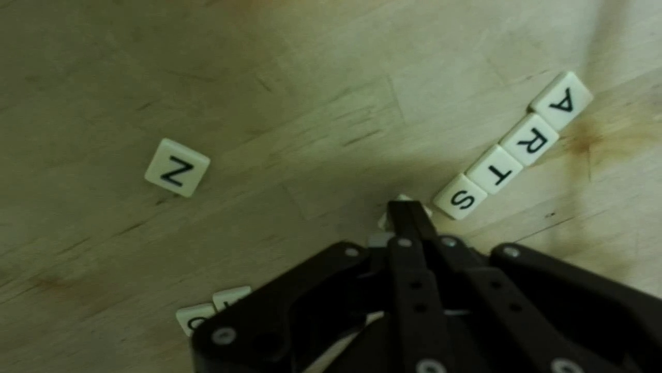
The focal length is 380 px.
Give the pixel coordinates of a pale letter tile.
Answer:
[383, 221]

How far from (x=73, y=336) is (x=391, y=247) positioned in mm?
170

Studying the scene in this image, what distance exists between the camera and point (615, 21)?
14.2 centimetres

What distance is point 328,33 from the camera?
0.425 feet

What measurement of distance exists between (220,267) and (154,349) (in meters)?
0.07

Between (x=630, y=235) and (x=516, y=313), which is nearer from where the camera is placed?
(x=516, y=313)

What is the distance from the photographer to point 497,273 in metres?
0.10

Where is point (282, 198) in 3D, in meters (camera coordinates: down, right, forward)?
(0.004, -0.022, 0.162)

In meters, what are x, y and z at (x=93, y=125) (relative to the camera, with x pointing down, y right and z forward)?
(-0.022, -0.085, 0.135)

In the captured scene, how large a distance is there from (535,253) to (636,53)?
97 mm

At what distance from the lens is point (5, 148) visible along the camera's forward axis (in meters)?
0.14

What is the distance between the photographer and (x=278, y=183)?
0.16 metres

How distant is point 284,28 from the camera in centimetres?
12.7

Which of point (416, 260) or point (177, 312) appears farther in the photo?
point (177, 312)

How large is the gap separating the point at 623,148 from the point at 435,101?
0.321 ft

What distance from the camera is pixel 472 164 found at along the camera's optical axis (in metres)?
0.17

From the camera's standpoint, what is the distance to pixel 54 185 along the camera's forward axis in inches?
5.70

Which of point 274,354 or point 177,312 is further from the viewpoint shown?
point 177,312
